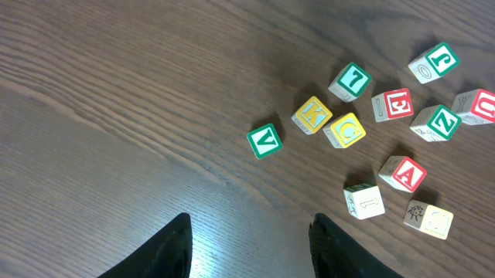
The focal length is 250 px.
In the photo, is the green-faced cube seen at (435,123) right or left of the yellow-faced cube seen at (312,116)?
Right
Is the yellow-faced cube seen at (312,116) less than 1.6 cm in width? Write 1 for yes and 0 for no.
0
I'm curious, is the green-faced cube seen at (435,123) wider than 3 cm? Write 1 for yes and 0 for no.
1
